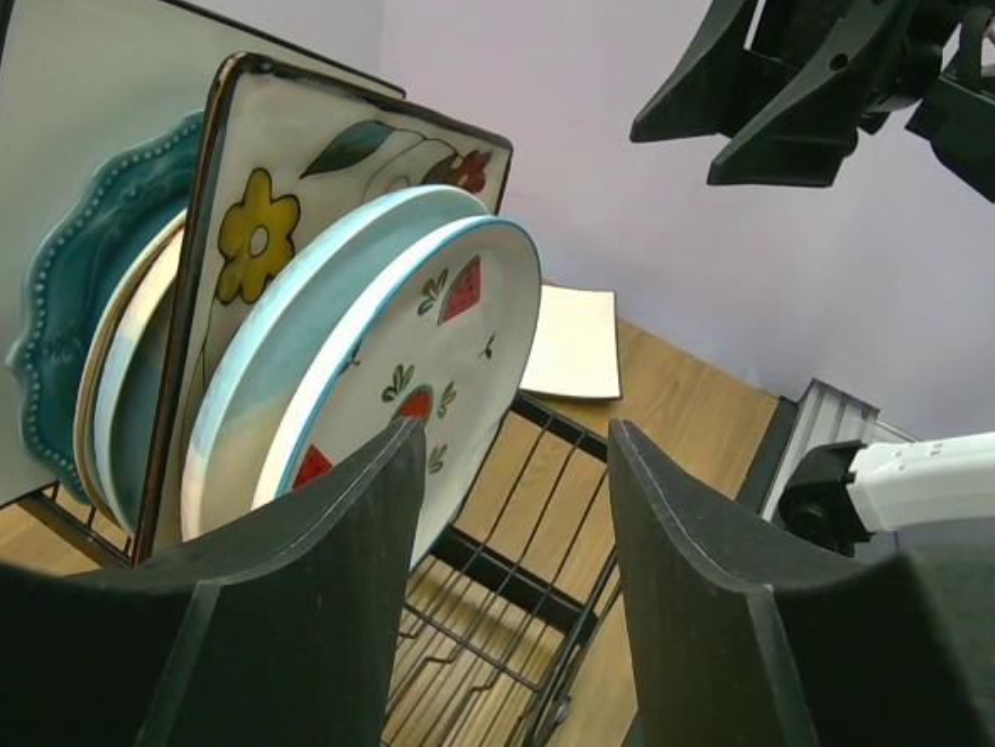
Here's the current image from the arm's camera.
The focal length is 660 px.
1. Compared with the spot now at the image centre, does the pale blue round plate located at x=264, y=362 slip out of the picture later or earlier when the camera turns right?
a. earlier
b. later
a.
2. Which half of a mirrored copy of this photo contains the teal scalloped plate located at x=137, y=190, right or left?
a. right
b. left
a.
